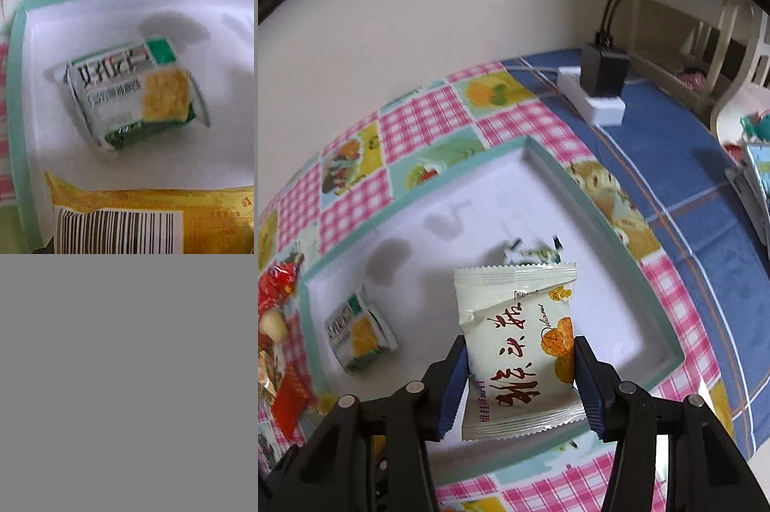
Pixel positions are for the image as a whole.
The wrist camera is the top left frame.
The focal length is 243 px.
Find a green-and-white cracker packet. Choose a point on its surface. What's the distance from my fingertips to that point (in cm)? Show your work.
Where the fingertips would meet: pixel (152, 225), depth ≈ 13.1 cm
Green-and-white cracker packet: pixel (134, 96), depth ≈ 12.5 cm
Ahead = object depth − fingertip depth = 12.5 − 13.1 = -0.6 cm
Right of the fingertips ≈ -0.9 cm
Down from the fingertips ≈ -6.9 cm
Straight-line distance = √(ahead² + right² + down²) = √((-0.6)² + (-0.9)² + (-6.9)²) = 7.0 cm
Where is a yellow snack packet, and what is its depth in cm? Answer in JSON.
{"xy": [217, 226], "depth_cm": 8.5}
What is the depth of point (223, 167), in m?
0.154
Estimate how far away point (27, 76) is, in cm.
14.4
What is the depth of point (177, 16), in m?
0.172
